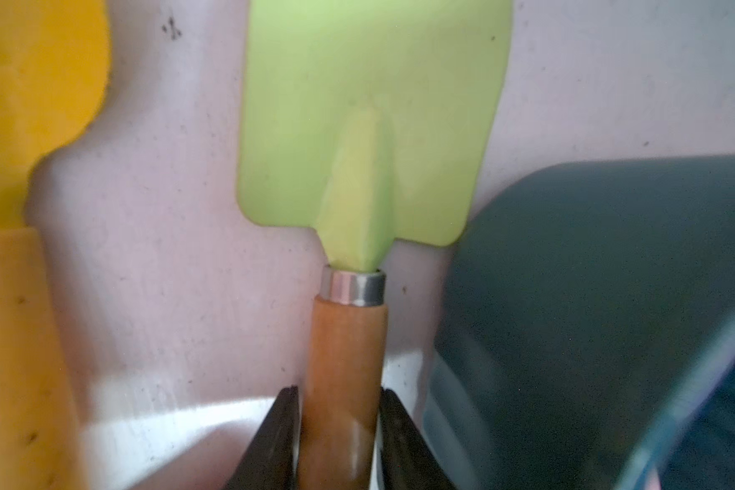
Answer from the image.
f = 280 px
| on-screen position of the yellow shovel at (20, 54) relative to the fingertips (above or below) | Above |
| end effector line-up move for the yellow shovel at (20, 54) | Left by 6.6 centimetres, up by 9.5 centimetres |
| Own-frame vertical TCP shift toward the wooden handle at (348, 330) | Up |
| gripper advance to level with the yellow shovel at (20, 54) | 0.7 centimetres |
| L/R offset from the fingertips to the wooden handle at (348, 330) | Right by 0.4 centimetres |
